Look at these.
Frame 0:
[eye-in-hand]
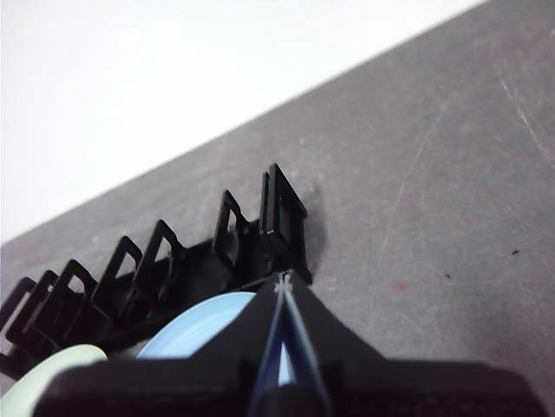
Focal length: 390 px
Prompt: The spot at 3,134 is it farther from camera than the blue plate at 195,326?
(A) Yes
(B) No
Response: (A) Yes

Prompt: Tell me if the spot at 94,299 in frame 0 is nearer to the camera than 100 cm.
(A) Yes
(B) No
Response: (A) Yes

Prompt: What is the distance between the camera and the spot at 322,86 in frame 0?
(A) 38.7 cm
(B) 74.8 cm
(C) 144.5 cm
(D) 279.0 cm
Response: (B) 74.8 cm

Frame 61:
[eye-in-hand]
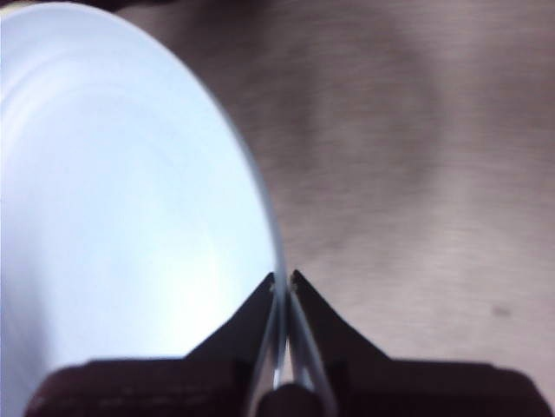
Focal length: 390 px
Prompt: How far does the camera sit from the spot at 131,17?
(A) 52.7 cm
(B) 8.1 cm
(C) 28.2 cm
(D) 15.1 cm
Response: (C) 28.2 cm

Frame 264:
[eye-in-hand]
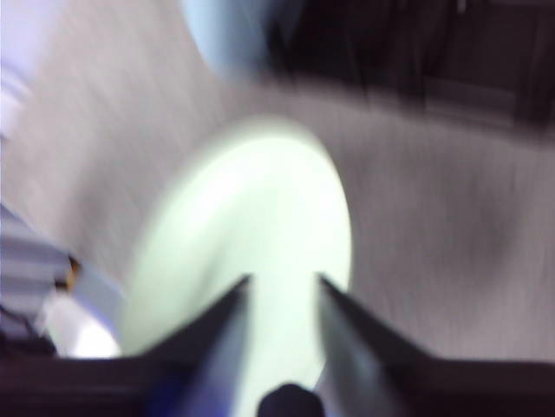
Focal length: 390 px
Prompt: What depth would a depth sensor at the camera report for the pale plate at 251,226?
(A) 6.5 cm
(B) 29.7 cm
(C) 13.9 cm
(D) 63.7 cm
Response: (B) 29.7 cm

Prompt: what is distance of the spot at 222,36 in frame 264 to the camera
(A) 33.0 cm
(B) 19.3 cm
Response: (A) 33.0 cm

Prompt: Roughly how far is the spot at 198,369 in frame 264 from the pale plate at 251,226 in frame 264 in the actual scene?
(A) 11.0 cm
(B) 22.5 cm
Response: (B) 22.5 cm

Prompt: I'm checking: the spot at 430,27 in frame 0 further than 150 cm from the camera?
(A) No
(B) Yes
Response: (A) No

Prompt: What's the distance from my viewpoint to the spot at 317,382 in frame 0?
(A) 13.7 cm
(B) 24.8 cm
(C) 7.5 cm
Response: (C) 7.5 cm

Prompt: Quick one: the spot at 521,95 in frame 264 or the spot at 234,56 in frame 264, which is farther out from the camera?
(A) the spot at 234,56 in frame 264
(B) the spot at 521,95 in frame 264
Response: (A) the spot at 234,56 in frame 264

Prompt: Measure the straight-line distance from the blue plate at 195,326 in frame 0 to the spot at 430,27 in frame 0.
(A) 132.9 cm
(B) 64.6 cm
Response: (B) 64.6 cm

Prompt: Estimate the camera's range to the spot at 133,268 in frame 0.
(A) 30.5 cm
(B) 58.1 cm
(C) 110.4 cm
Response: (B) 58.1 cm

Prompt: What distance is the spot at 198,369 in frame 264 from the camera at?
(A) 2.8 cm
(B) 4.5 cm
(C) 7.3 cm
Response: (C) 7.3 cm

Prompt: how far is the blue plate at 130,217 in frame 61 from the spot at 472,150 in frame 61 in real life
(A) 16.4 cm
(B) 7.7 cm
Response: (A) 16.4 cm

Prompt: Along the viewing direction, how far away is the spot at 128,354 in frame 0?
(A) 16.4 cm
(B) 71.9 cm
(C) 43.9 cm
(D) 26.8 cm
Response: (C) 43.9 cm

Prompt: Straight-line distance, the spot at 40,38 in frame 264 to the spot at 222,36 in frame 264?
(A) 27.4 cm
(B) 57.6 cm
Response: (B) 57.6 cm

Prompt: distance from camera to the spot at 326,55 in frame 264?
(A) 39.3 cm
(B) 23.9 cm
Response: (A) 39.3 cm

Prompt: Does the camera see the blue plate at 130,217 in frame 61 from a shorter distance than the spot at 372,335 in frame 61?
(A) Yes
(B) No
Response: (A) Yes

